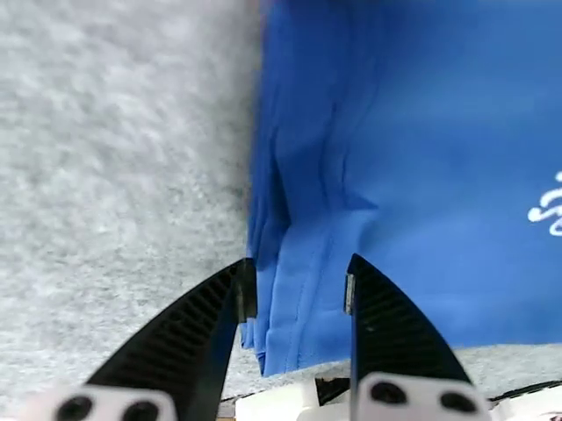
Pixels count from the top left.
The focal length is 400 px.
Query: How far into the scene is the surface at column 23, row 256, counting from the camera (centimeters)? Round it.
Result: 12 cm.
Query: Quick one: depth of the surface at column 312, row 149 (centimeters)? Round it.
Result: 10 cm.
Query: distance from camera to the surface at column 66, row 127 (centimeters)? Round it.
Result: 9 cm.
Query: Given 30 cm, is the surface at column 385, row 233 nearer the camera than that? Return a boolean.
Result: True
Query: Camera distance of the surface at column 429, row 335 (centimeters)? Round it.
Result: 9 cm.
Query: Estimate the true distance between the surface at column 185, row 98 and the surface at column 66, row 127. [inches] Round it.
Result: 1 in.
